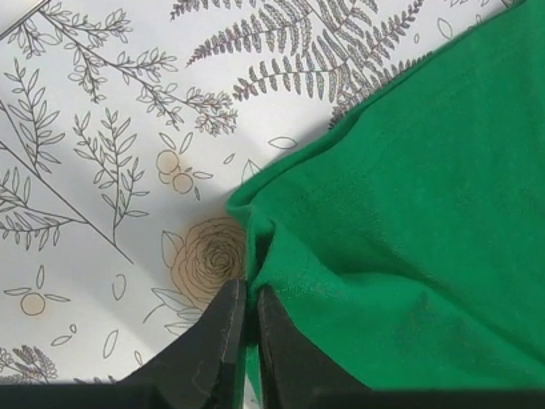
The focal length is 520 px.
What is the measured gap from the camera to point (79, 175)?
7.84 inches

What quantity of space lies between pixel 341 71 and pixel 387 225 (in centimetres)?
7.1

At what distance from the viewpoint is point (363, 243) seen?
0.777 ft

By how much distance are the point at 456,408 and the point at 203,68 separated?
0.632 ft

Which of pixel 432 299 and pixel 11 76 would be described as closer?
pixel 11 76

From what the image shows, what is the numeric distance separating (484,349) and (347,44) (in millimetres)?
168

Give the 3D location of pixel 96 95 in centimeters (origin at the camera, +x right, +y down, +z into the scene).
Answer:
(-6.7, -4.1, 19.7)

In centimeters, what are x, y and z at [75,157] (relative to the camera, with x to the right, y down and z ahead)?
(-7.5, -1.8, 19.8)

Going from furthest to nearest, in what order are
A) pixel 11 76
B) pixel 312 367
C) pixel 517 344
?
pixel 517 344 > pixel 11 76 > pixel 312 367

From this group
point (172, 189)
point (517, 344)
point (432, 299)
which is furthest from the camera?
point (517, 344)

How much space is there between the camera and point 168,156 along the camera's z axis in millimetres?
209

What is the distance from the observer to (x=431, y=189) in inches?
9.70

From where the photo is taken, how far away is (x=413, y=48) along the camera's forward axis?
238mm

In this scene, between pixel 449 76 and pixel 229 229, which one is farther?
pixel 449 76

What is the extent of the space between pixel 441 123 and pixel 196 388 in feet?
0.664

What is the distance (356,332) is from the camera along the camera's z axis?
0.243m

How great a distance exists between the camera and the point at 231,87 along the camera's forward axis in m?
0.213

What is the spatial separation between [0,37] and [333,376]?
0.575 feet

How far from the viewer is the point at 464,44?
0.243 meters

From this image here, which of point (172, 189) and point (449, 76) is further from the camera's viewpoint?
point (449, 76)

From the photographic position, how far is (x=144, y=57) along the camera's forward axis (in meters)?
0.201

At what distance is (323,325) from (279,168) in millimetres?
72

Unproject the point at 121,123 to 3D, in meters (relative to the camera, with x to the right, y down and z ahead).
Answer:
(-0.058, -0.031, 0.202)
